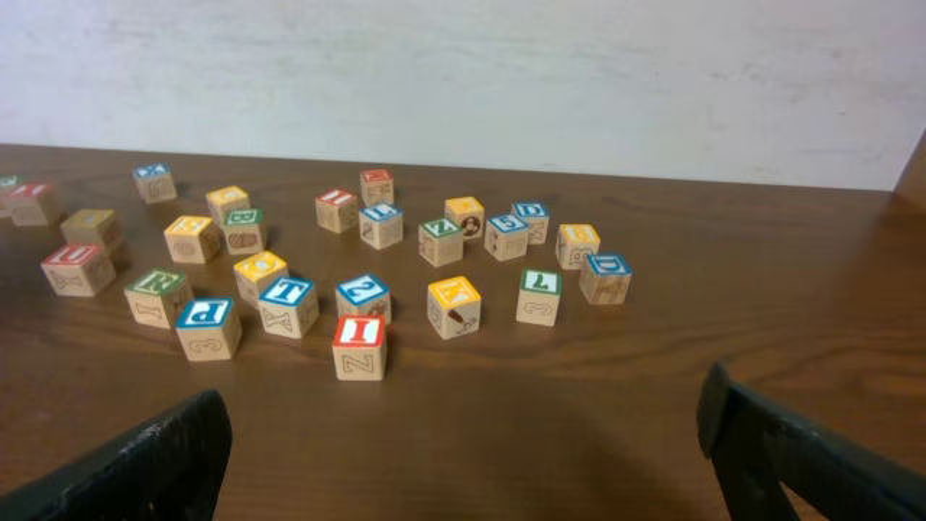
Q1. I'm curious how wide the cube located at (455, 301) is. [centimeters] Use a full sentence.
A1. The cube located at (455, 301) has a width of 4.0 centimeters.

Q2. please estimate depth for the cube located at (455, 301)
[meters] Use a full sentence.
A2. The depth of the cube located at (455, 301) is 0.329 meters.

